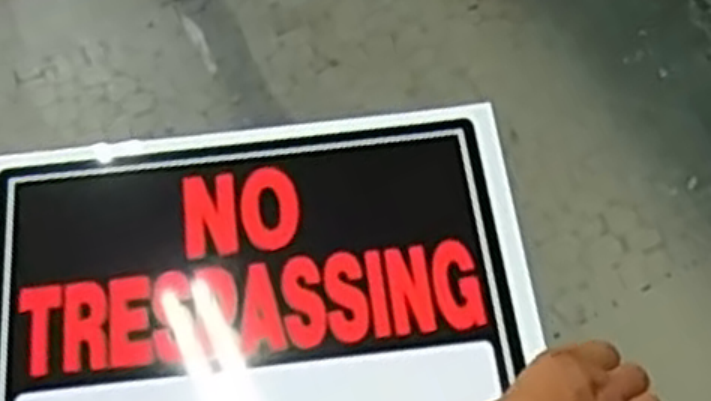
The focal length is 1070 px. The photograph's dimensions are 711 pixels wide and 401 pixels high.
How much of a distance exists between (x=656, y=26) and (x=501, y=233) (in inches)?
8.45

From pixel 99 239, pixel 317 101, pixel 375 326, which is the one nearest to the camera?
pixel 375 326

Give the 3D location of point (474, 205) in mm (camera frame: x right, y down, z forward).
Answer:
(79, 3, 710)

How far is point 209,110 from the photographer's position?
0.754 metres

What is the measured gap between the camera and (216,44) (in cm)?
78.1

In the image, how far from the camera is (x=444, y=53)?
0.777 m

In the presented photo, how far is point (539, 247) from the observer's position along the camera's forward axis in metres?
0.698

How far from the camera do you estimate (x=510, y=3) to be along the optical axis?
0.800 meters

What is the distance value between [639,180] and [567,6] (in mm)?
156

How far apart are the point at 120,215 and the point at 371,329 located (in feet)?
1.233

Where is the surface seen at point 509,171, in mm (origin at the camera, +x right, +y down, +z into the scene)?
(104, -19, 726)

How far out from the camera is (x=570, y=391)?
0.550 m

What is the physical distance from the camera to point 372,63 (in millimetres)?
776

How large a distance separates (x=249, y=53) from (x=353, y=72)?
0.078m

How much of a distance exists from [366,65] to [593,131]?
0.548ft

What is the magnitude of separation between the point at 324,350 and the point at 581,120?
24.7cm

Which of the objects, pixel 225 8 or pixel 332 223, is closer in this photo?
pixel 332 223

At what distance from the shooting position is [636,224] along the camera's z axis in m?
0.709

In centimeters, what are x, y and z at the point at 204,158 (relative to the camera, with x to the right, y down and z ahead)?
(-10.4, -2.9, 73.1)

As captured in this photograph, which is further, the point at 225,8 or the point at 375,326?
the point at 225,8

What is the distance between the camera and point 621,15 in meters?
0.797

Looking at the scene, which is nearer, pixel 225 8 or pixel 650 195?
pixel 650 195

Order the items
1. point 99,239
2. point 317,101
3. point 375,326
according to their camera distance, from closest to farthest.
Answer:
point 375,326 < point 317,101 < point 99,239
